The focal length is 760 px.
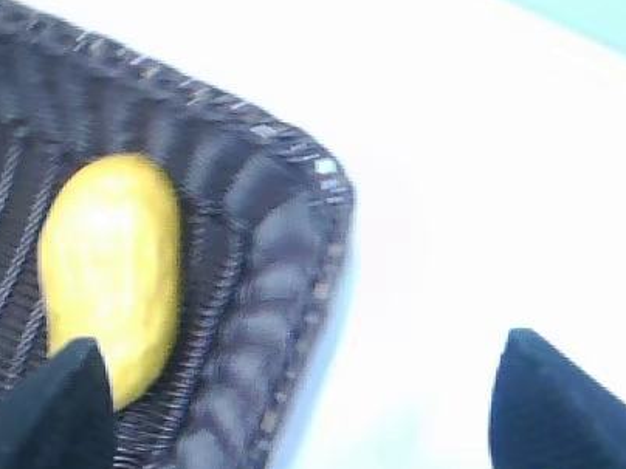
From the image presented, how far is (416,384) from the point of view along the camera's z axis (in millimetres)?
427

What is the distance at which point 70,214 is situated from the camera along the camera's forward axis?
365 mm

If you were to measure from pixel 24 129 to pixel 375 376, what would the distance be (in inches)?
9.36

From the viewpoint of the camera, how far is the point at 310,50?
0.450 m

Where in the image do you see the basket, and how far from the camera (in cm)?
(267,299), 36.5 cm

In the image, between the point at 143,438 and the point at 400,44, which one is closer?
the point at 143,438

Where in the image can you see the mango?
[112, 276]

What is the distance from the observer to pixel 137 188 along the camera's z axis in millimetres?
377

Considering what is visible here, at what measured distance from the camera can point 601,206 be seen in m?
0.458

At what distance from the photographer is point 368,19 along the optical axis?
45.8 centimetres

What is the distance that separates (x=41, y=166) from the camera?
0.419 m

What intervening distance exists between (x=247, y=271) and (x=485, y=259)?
5.52 inches

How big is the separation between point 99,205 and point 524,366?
11.62 inches

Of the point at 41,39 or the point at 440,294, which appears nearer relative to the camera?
the point at 41,39

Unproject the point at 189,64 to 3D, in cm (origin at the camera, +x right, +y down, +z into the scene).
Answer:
(-7.2, -9.9, 44.3)

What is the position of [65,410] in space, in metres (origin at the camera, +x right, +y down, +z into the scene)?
(-0.032, 0.023, 0.100)

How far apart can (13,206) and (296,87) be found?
17.1cm

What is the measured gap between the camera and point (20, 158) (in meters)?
0.418
